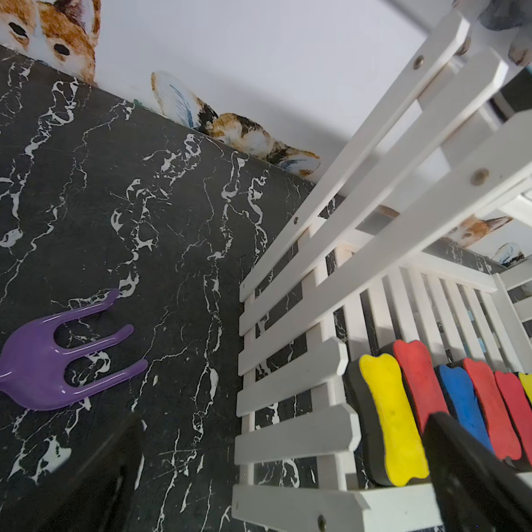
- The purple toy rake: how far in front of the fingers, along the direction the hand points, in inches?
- 4.0 inches
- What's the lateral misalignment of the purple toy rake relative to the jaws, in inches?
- Left 7.7 inches
